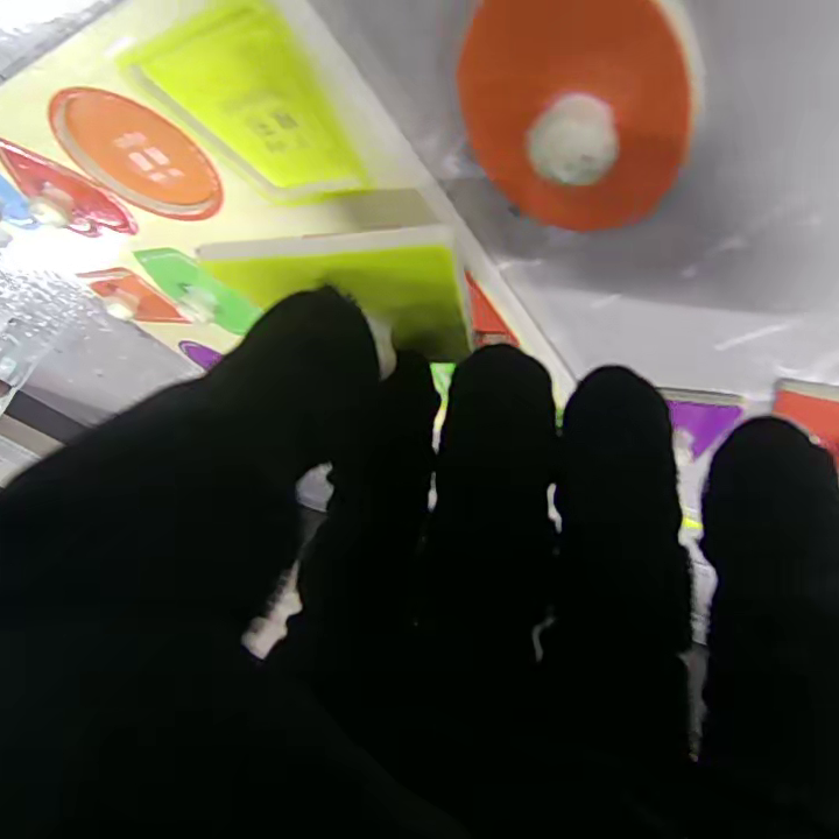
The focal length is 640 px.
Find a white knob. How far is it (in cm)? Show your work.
Position in the image: (575, 112)
Endpoints: (572, 92), (572, 185)
Size in the image = 185 - 92 = 93 px
Real size ≈ 1.4 cm
Depth = focal length * real size / size in the image = 640 * 1.4 / 93 = 9.6 cm
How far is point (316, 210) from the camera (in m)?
0.16
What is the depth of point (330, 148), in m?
0.14
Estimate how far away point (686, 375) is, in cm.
15.6
